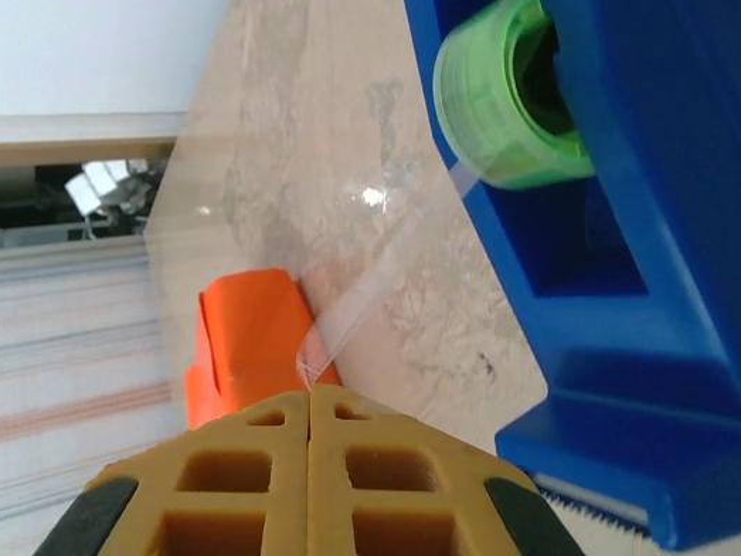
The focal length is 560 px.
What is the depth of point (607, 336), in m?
0.122
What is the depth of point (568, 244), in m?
0.137
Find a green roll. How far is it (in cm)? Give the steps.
Position in the image: (506, 124)
Edge pixels: (479, 13), (527, 187)
Size in pixels = sqrt((527 - 479)**2 + (187 - 13)**2) = 180 px
Real size ~ 3.7 cm
Depth = focal length * real size / size in pixels = 560 * 3.7 / 180 = 11.5 cm
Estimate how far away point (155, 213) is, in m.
0.854
